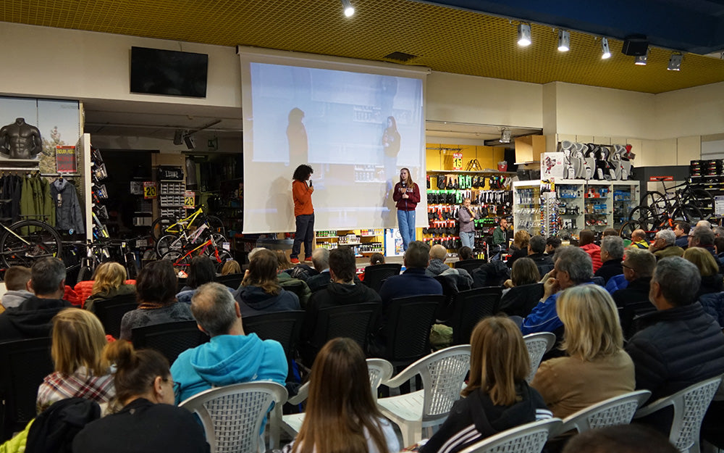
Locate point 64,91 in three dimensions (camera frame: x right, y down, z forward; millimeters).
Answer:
(-4268, -1929, 8164)

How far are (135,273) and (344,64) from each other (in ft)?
16.7

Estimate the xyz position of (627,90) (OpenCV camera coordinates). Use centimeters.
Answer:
(648, -332, 1391)

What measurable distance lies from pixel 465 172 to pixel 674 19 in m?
6.40

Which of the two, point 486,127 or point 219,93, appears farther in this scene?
point 486,127

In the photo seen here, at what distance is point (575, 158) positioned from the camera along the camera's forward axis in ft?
41.8

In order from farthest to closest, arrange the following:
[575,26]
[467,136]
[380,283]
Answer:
[467,136] > [575,26] > [380,283]

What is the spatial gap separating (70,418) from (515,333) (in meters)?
1.53

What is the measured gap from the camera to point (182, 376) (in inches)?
103

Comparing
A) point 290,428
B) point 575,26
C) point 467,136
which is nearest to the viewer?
point 290,428

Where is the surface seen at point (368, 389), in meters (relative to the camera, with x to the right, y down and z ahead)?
(0.02, 0.52, 1.82)

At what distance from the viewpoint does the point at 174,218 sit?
11.6 meters

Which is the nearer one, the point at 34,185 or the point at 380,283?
the point at 380,283

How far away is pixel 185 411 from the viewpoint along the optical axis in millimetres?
1891

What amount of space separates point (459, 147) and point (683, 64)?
510cm

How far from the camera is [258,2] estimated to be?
7477mm

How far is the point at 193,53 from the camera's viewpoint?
352 inches

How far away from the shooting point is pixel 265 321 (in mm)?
3564

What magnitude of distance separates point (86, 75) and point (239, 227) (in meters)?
5.35

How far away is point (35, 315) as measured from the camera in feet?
11.2

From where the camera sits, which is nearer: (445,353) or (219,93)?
(445,353)

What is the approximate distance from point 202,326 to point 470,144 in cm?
1285

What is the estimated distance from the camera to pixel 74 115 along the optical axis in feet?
27.5
